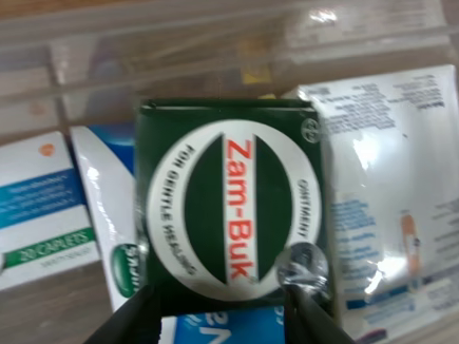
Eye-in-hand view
- The green ointment box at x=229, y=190 vs. the white printed packet at x=412, y=275 — which is nearer the gripper?
A) the green ointment box
B) the white printed packet
- A
